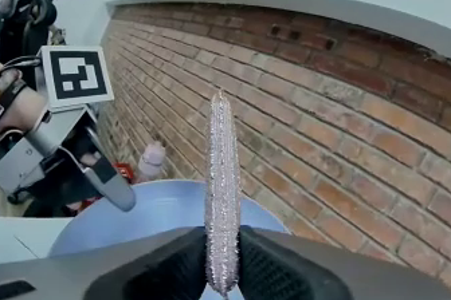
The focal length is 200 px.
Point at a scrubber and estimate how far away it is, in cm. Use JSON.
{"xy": [220, 178], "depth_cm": 11.4}
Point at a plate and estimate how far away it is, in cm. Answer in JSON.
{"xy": [153, 217], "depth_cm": 23.4}
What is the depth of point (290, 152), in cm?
52.1
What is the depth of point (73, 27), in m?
1.921
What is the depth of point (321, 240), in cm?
42.3
